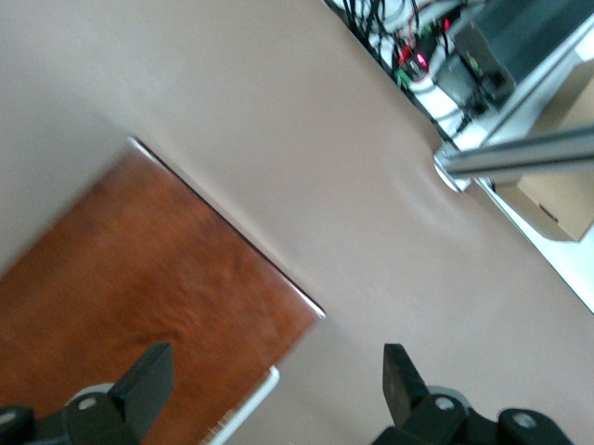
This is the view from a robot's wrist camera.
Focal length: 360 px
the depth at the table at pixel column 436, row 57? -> 57.4 centimetres, roughly.
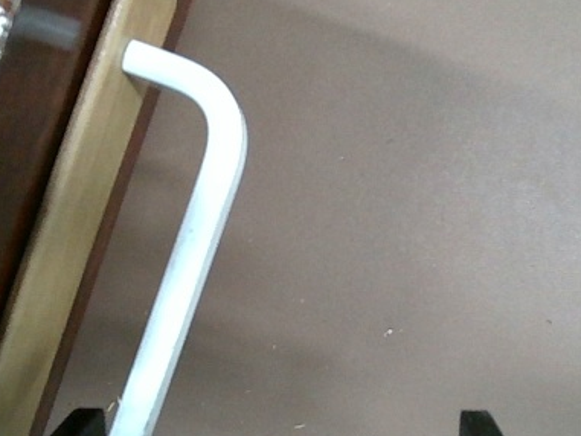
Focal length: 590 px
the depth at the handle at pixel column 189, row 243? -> 12.8 centimetres, roughly.
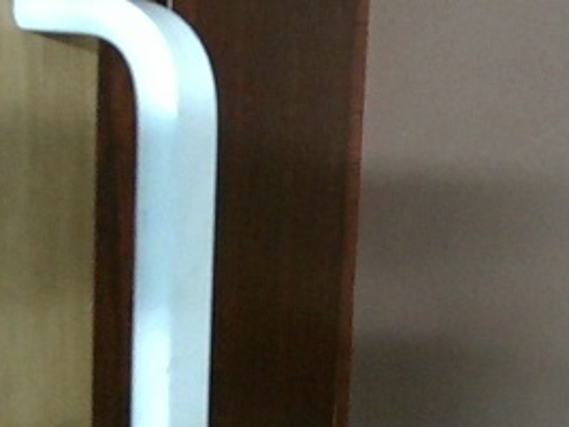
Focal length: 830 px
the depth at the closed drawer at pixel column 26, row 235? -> 14.9 centimetres, roughly.
